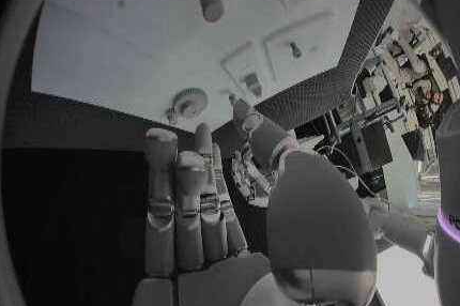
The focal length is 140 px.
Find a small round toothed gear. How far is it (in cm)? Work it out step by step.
Position in the image: (189, 103)
Opposite edges: (190, 89), (190, 118)
Apparent span = 118 − 89 = 29 px
True span ≈ 4.5 cm
Distance = focal length × true span ÷ apparent span = 140 × 4.5 ÷ 29 = 21.7 cm
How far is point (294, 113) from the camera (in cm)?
53.1
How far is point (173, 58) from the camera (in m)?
0.14
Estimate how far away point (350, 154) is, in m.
1.15
